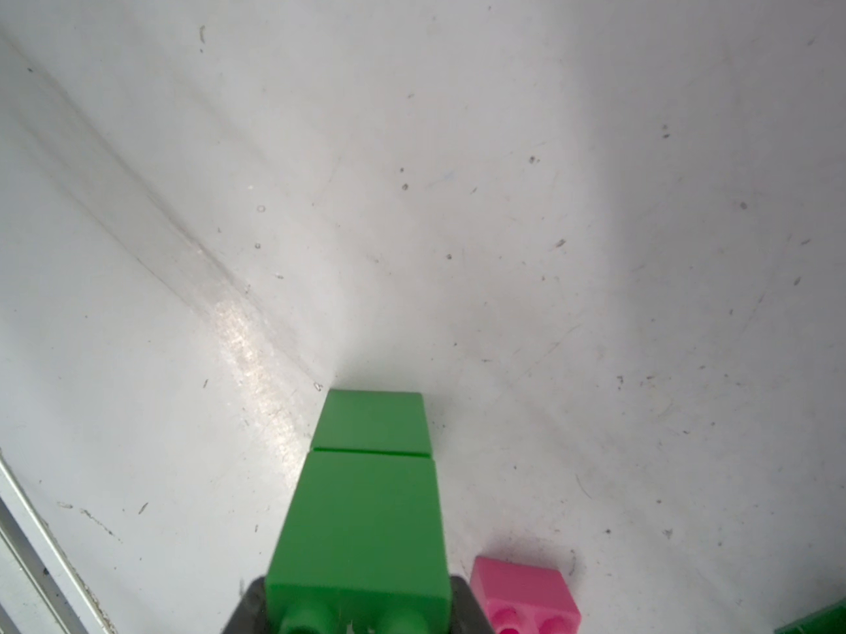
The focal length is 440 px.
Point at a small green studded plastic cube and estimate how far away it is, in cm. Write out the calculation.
Position in the image: (358, 596)
Endpoints: (271, 562), (446, 568)
Size in pixels = √((446 - 271)² + (568 - 562)²) = 175 px
Real size ≈ 3.1 cm
Depth = focal length × real size / size in pixels = 440 × 3.1 / 175 = 7.8 cm
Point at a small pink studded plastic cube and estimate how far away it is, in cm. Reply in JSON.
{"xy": [524, 593], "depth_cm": 14.6}
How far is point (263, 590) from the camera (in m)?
0.082
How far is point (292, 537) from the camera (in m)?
0.084
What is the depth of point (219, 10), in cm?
12.0
